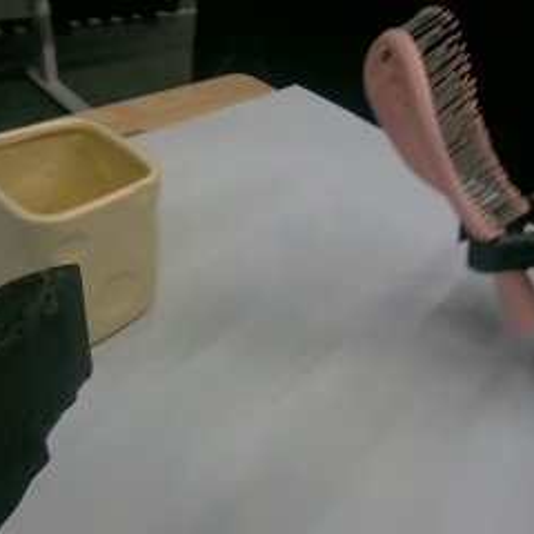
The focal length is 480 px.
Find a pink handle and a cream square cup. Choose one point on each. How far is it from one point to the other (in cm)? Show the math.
Pink handle: at (523, 305), depth: about 31.0 cm
Cream square cup: at (58, 181), depth: about 30.3 cm
Difference across the image: about 30.6 cm
Depth difference = 31.0 - 30.3 = 0.7 cm
Straight-line distance = sqrt(difference across the image^2 + depth difference^2) = sqrt(30.6^2 + 0.7^2) = 30.6 cm
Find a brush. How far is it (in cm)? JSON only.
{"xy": [419, 83], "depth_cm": 20.8}
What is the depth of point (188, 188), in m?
0.444
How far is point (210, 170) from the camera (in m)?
0.473
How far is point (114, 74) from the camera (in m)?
1.931
